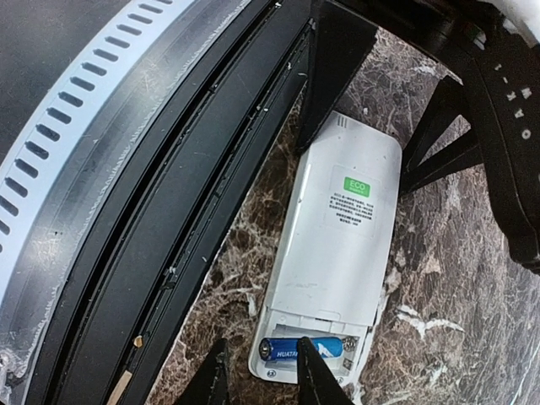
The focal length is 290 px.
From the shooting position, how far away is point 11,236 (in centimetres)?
10.6

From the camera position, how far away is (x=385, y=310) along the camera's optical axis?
14.8 cm

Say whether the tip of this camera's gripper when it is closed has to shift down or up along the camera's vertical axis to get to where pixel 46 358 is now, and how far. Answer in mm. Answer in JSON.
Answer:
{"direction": "down", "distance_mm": 26}

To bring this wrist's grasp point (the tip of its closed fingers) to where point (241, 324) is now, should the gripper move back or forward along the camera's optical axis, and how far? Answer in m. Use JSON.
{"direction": "forward", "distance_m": 0.036}

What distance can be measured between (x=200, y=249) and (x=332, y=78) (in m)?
0.094

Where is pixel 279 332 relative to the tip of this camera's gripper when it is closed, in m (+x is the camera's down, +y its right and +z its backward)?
(0.006, 0.007, -0.027)

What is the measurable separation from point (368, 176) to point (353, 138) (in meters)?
0.021

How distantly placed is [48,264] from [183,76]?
0.389 feet

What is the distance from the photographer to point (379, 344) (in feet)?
0.472

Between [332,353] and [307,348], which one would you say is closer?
[307,348]

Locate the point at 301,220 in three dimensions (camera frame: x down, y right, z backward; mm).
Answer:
(8, 17, -127)

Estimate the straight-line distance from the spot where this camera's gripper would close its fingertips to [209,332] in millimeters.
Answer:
42

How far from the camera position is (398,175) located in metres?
0.144

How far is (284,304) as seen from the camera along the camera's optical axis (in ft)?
0.392

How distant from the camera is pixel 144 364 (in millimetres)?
116

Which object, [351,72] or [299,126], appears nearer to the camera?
[351,72]

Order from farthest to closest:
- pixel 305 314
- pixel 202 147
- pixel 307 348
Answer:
pixel 202 147 > pixel 305 314 > pixel 307 348

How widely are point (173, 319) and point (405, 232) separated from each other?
0.138 meters

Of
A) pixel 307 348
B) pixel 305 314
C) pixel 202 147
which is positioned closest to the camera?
pixel 307 348

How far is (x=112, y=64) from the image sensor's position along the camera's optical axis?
0.132 m

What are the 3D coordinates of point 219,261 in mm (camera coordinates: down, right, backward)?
(27, -20, -133)

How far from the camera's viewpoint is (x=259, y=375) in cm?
11.4

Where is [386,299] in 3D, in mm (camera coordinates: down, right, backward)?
(56, 72, -149)

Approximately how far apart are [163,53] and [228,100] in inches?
1.87

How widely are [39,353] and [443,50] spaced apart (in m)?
0.221

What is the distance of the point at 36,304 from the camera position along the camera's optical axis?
0.340ft

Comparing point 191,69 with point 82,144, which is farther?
point 191,69
